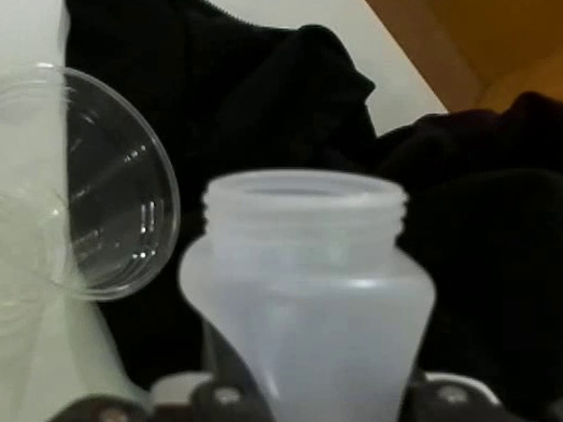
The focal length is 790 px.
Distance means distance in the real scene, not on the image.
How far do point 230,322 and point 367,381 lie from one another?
2.8cm

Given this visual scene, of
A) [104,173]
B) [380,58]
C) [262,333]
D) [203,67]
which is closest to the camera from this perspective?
[262,333]

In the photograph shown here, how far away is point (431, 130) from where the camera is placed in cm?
45.6

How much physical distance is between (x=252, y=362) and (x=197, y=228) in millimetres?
248

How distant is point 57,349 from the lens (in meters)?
0.341

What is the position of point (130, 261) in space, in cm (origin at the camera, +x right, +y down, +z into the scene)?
(-6.1, 2.0, 31.3)

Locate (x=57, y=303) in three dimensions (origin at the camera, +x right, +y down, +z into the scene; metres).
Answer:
(-0.102, 0.042, 0.350)

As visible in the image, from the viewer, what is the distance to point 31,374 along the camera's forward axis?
0.327 meters

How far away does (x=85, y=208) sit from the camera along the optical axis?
333 mm

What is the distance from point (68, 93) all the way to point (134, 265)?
7.6 cm

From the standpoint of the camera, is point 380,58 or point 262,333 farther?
point 380,58

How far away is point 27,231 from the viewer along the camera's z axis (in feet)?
1.157

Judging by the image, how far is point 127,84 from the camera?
431mm

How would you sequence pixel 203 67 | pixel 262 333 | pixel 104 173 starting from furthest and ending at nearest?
pixel 203 67
pixel 104 173
pixel 262 333

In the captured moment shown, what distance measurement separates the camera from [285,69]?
1.492ft

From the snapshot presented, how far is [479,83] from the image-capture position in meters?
3.172

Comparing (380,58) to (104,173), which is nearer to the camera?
(104,173)

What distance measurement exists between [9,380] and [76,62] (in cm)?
18.1

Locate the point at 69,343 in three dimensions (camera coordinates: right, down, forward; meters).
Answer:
(-0.096, 0.060, 0.347)

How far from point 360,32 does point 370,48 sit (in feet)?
0.050

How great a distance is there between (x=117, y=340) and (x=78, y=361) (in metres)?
0.023

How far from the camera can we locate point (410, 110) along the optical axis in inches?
25.71
